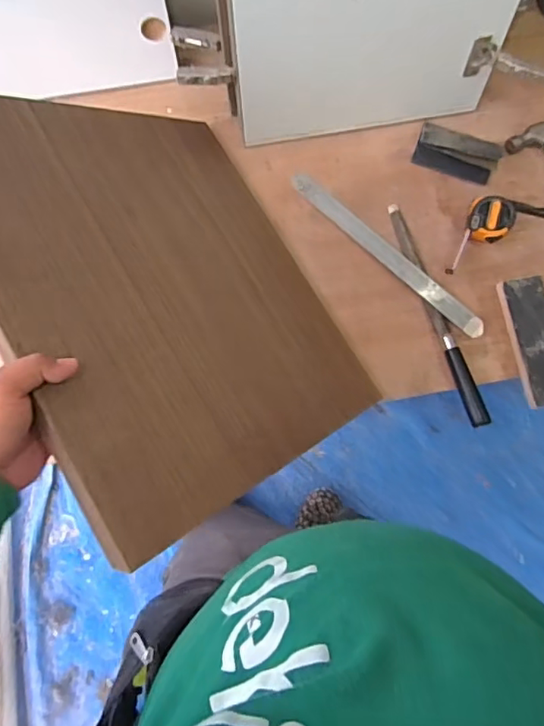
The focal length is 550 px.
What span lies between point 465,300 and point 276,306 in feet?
0.92

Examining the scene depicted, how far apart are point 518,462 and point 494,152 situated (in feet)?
2.66

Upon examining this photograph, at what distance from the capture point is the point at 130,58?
77.2 cm

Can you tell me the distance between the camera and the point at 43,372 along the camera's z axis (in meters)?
0.42

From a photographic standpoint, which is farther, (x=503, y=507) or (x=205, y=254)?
(x=503, y=507)

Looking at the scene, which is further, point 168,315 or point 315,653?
point 168,315

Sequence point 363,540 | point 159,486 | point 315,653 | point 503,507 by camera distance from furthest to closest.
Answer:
point 503,507 > point 159,486 > point 363,540 > point 315,653

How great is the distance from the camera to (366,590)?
316mm

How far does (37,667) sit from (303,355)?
107.7cm

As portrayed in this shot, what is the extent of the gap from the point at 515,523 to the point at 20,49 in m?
1.33

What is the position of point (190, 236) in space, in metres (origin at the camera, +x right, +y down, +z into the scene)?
(-0.094, -0.147, 0.629)

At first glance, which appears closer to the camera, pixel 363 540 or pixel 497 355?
pixel 363 540

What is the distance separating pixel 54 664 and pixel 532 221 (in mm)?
1317

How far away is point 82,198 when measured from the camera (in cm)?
55.6

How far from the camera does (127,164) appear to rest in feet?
2.04

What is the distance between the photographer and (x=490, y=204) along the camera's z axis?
2.464ft

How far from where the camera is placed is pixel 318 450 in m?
1.34

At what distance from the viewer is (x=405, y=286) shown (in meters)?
0.76

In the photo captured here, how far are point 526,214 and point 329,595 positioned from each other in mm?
675

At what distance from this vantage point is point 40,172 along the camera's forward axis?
1.761 feet

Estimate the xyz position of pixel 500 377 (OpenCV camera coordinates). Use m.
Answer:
(0.306, 0.018, 0.755)

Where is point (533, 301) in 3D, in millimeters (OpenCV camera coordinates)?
(345, -83, 740)

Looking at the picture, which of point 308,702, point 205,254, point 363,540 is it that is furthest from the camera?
point 205,254
